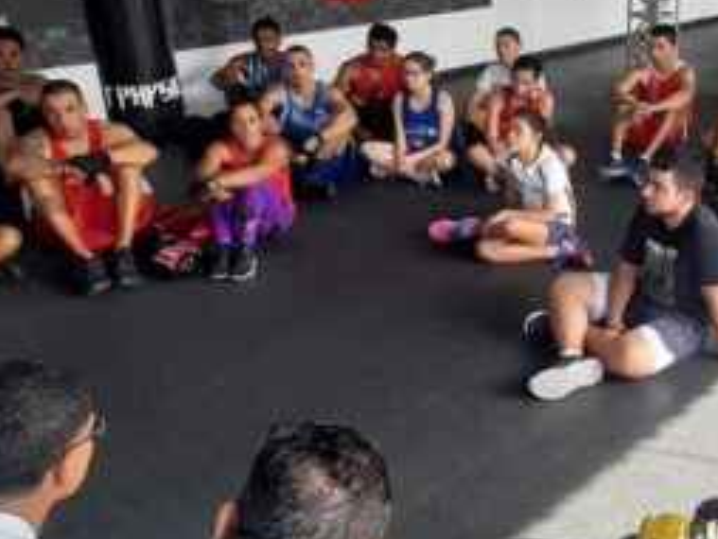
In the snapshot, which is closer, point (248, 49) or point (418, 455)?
point (418, 455)

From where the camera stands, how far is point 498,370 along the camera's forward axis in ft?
12.2

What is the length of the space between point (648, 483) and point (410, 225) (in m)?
2.49

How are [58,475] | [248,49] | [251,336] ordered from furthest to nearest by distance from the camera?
1. [248,49]
2. [251,336]
3. [58,475]

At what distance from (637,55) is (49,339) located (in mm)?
4962

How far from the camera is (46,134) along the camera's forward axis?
482 centimetres

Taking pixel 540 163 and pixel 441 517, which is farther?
pixel 540 163

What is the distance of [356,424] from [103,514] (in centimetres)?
80

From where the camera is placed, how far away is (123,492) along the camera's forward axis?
3.22 metres

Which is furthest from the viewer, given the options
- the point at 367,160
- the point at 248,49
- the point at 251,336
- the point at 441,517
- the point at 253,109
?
the point at 248,49

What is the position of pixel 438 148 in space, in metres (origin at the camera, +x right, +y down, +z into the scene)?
(0.48, -0.69, 5.70)

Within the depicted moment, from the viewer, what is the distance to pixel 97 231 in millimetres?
4753

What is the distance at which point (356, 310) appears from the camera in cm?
431

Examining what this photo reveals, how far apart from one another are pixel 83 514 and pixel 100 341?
46.7 inches

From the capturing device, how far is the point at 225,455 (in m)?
3.36

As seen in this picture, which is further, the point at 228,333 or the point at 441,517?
the point at 228,333

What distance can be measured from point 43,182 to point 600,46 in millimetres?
5983

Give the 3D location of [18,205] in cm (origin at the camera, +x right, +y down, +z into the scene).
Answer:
(-169, -35, 573)

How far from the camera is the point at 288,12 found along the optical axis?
7.13 metres

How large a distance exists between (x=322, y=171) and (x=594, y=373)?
2.54 metres

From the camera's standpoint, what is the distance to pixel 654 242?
344 centimetres

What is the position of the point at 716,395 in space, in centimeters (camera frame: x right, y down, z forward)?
(128, 46, 338)

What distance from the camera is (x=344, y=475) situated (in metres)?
1.38
